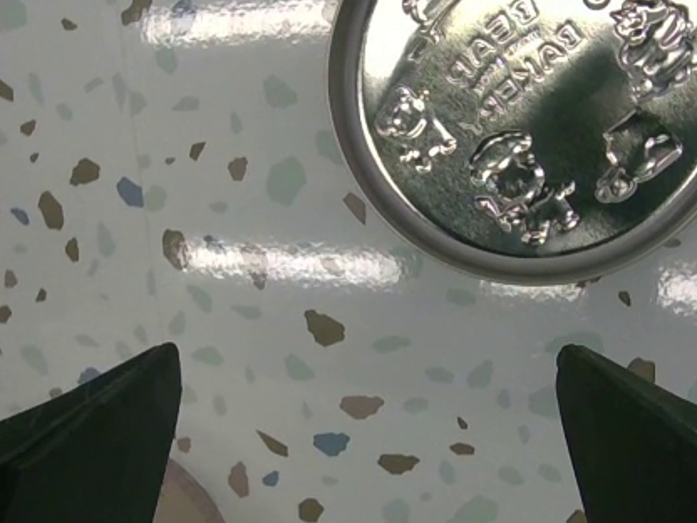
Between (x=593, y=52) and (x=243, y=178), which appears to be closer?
(x=593, y=52)

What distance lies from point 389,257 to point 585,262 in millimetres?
76

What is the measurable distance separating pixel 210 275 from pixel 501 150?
0.463 feet

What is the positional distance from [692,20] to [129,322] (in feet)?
0.878

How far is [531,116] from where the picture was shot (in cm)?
22.7

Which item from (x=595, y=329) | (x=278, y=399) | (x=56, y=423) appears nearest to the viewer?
(x=56, y=423)

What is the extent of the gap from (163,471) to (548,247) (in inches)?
6.15

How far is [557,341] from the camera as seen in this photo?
248 millimetres

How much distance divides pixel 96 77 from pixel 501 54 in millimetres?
175

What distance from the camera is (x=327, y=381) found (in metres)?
0.292

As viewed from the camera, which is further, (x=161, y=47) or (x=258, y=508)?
(x=258, y=508)

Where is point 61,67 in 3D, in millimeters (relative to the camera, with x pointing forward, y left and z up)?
(297, 127, 85)

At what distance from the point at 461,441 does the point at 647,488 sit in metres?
0.182

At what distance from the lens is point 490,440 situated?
10.65 inches

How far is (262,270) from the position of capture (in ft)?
0.945

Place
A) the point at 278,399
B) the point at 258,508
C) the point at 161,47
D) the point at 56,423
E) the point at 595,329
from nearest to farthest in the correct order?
the point at 56,423 → the point at 595,329 → the point at 161,47 → the point at 278,399 → the point at 258,508

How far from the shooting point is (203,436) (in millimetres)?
327

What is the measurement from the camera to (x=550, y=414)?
25.7 cm

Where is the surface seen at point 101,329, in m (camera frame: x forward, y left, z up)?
(0.332, 0.123, -0.034)

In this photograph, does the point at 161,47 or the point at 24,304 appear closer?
the point at 161,47

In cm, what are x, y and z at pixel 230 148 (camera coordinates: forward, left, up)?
(27.7, 4.9, 4.7)

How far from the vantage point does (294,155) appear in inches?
10.53

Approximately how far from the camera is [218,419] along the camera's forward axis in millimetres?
321
